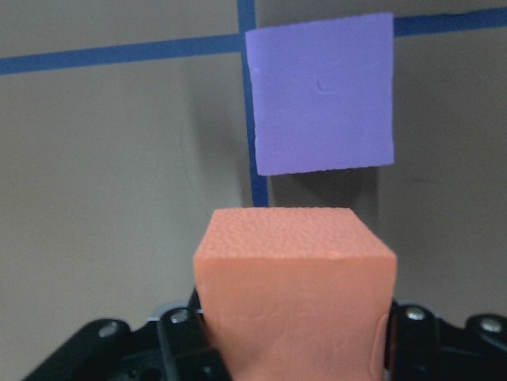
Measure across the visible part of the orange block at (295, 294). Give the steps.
Real span ≈ 5.7 cm
Opposite edges: (199, 294), (392, 294)
Apparent span = 392 - 199 = 193 px
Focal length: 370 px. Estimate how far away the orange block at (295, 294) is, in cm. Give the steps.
Depth = focal length × real span / apparent span = 370 × 5.7 / 193 = 10.9 cm
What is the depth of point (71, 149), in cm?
23.4
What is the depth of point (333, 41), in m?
0.15
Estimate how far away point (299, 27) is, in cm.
14.8
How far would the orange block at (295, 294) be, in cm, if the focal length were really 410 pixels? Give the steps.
Depth = focal length × real span / apparent span = 410 × 5.7 / 193 = 12.1 cm
